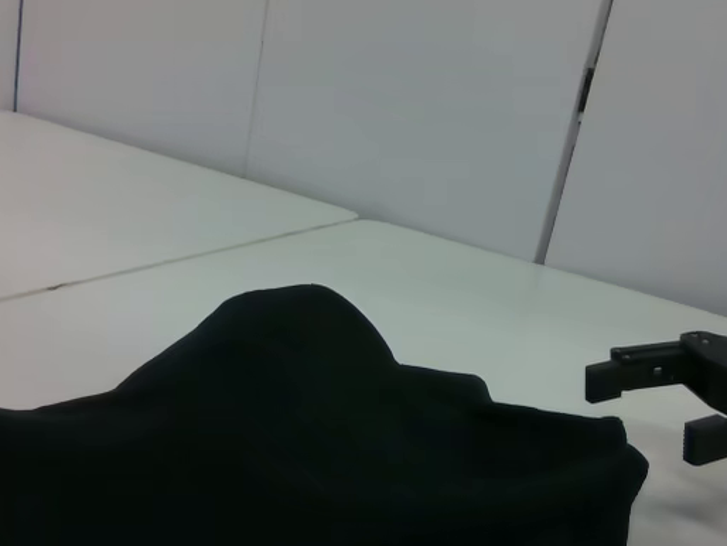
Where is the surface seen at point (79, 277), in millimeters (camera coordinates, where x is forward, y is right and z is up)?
(576, -192, -3)

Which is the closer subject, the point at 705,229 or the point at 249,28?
the point at 705,229

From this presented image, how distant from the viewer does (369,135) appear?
3.037 feet

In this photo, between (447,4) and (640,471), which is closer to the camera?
(640,471)

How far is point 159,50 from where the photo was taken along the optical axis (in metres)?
1.026

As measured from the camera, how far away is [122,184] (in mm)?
859

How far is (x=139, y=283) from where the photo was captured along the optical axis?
59.2cm

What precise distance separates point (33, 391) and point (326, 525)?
17.9 cm

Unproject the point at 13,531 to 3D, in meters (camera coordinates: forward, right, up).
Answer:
(0.286, -0.118, -0.087)

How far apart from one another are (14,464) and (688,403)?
422 mm

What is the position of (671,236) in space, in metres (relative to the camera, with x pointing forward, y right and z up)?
(0.815, 0.283, 0.033)

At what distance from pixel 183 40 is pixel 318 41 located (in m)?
0.181

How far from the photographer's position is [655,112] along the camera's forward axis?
803 mm

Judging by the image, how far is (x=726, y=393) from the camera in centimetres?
41.1

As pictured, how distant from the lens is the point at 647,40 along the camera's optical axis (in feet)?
2.610

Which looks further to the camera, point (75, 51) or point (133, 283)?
point (75, 51)

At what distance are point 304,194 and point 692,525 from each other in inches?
25.22

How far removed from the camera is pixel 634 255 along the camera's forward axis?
2.727ft

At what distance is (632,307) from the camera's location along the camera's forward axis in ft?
2.547

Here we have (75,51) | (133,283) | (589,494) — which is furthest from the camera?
(75,51)

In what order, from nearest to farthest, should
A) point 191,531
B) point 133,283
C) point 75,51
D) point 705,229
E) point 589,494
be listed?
point 191,531 → point 589,494 → point 133,283 → point 705,229 → point 75,51

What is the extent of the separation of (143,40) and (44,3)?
163 mm
